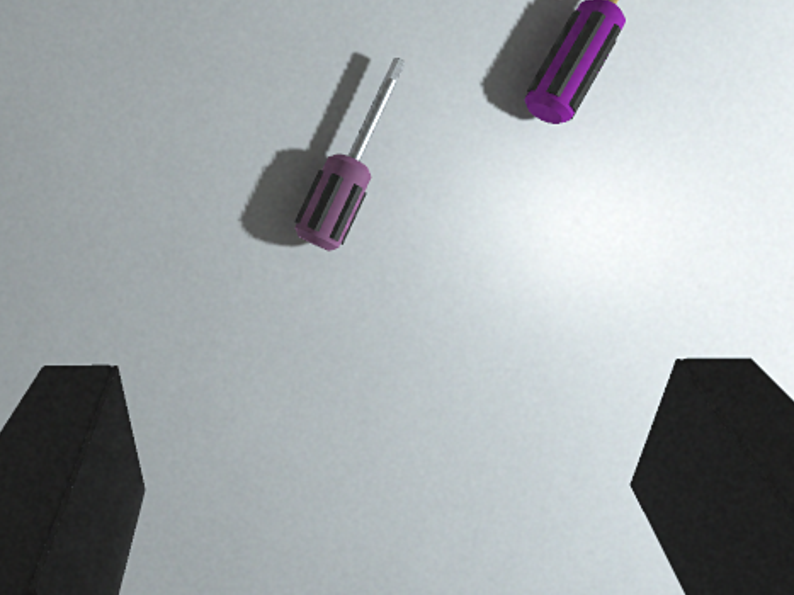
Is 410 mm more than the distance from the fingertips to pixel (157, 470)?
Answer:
yes
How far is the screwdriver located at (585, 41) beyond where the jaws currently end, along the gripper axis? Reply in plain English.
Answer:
239 mm along the approach axis.
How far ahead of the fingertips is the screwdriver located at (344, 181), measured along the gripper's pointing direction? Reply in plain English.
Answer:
Around 179 mm to go.
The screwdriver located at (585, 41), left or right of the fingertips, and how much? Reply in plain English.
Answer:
Around 119 mm right.
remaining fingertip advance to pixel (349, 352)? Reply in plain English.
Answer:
Roughly 166 mm.
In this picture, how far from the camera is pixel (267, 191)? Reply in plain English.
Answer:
About 279 mm from the camera.
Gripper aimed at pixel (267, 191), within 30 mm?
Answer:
no
